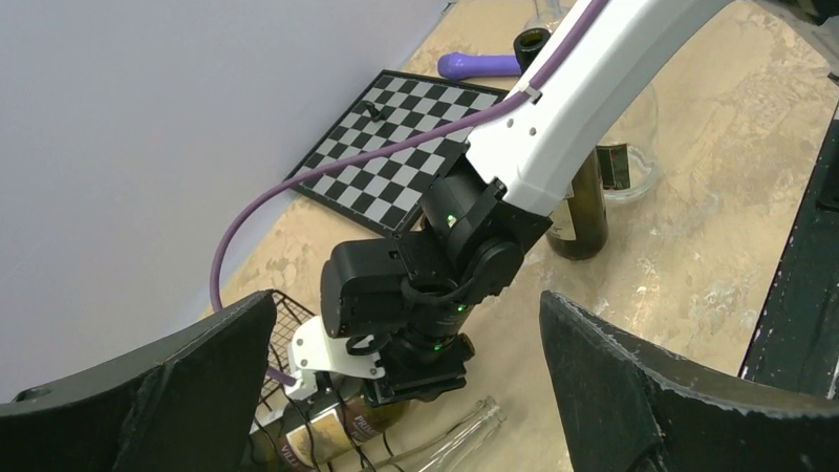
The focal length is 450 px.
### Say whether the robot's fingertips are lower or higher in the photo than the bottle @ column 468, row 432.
In the photo, the robot's fingertips appear higher than the bottle @ column 468, row 432.

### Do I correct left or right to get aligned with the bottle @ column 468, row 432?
Right, no doubt.

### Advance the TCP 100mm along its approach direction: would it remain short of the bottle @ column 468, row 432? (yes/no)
no

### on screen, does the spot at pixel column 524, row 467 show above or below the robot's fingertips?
The spot at pixel column 524, row 467 appears below the robot's fingertips in the photo.

